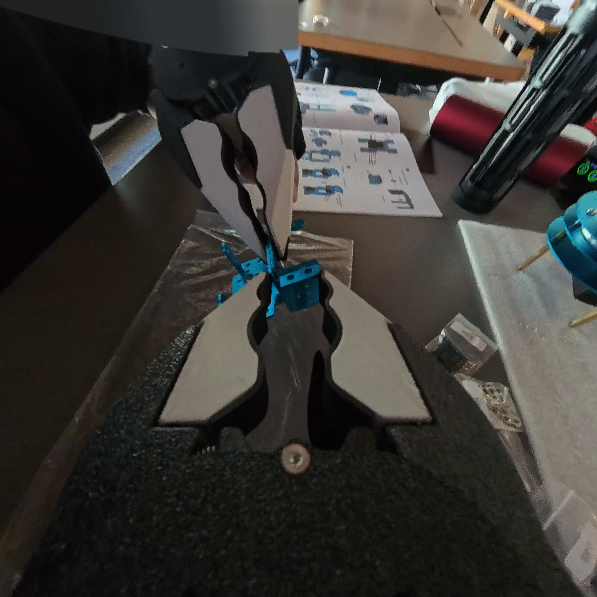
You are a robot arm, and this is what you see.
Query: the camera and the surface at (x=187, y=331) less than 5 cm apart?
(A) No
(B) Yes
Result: (A) No
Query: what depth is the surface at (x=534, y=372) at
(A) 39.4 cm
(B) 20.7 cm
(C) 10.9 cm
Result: (B) 20.7 cm
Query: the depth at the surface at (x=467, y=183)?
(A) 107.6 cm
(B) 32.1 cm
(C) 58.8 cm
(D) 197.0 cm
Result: (B) 32.1 cm
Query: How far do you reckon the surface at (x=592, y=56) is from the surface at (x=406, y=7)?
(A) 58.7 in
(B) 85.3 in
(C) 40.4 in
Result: (A) 58.7 in
